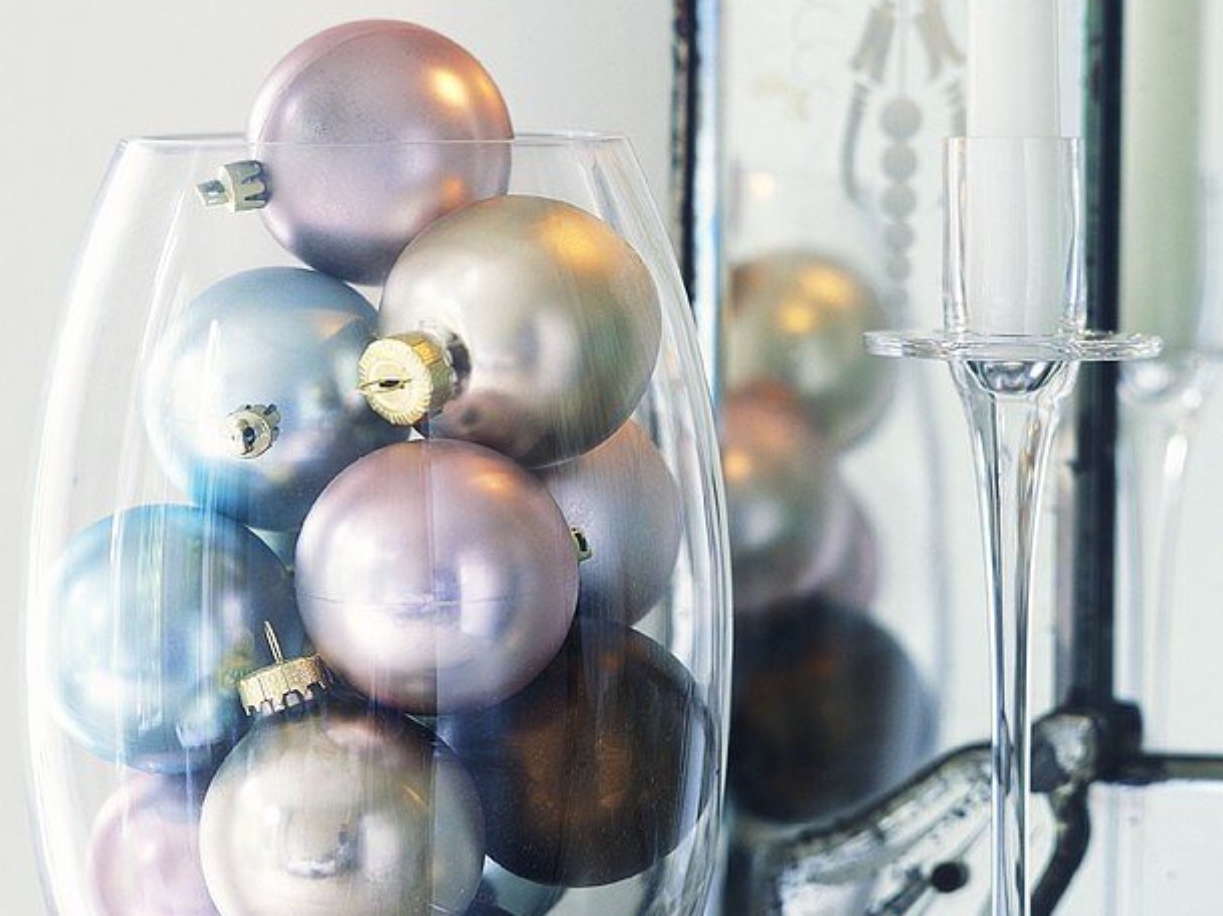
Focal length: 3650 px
From the viewpoint of this photo, the spot at pixel (377,848) is seventy-seven centimetres away.
The christmas bauble near (516,331) is at a depth of seventy-nine centimetres.
The distance from the camera to the clear glass vase near (381,692) is seventy-eight centimetres.
